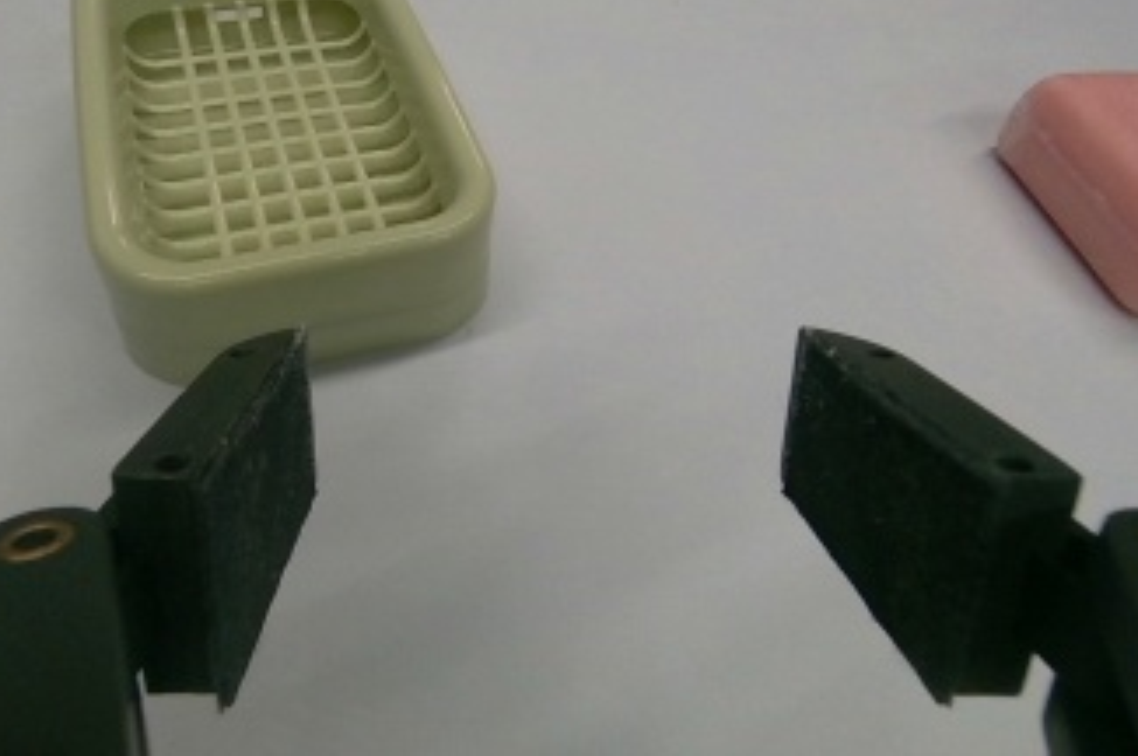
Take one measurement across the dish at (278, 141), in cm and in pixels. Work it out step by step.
Physical size ≈ 8.4 cm
Opposite edges: (84, 183), (464, 118)
Size in pixels = √((464 - 84)² + (183 - 118)²) = 386 px
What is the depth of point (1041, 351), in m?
0.196
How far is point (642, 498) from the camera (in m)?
0.161
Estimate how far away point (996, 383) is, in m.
0.188
